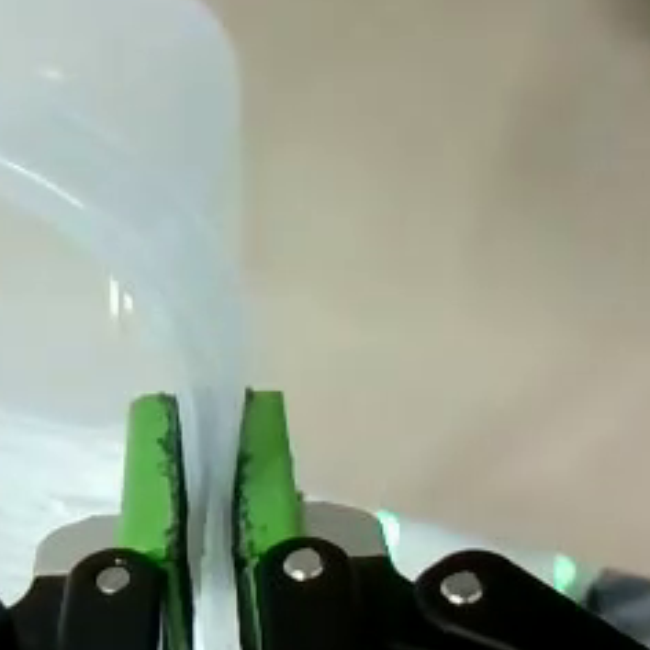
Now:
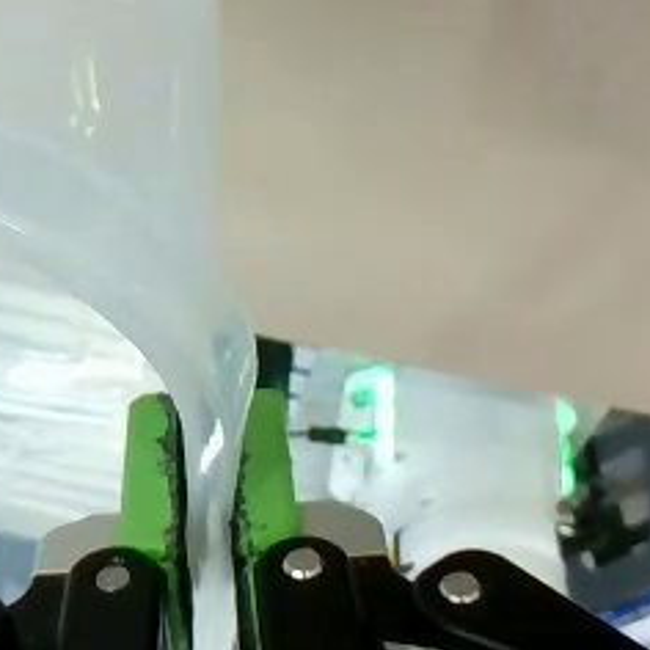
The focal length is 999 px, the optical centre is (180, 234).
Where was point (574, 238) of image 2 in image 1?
[561, 405]
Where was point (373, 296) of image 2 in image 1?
[369, 448]
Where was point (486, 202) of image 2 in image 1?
[477, 368]
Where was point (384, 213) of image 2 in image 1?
[381, 374]
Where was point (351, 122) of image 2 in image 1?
[352, 289]
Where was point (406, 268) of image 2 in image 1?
[400, 425]
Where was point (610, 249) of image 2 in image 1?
[595, 416]
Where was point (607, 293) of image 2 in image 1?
[592, 457]
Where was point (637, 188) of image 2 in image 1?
[623, 361]
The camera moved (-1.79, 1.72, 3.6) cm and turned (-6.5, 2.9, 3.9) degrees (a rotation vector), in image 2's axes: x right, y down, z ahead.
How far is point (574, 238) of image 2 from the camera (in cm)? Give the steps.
Same point in image 1: (561, 405)
Lens distortion: too large to triangulate
Depth by eye ≈ 45.6 cm
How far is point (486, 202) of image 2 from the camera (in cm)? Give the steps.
Same point in image 1: (477, 368)
Lens distortion: too large to triangulate
Depth by eye ≈ 45.0 cm
